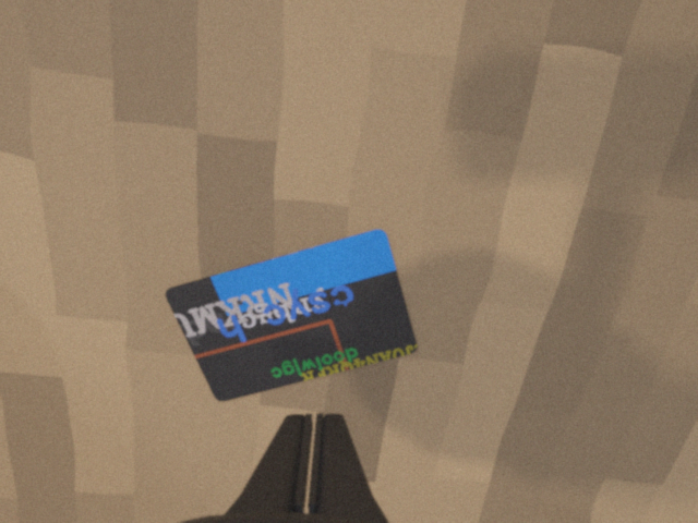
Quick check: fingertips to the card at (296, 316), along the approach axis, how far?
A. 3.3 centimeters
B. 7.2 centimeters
B
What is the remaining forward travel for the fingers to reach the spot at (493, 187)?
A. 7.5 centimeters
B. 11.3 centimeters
A
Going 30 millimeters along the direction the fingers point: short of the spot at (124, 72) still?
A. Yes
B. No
A
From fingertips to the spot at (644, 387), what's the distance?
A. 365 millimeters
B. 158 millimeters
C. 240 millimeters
B
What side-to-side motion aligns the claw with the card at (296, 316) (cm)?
left: 1.2 centimeters
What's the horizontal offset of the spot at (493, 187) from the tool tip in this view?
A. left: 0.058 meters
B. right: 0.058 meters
B
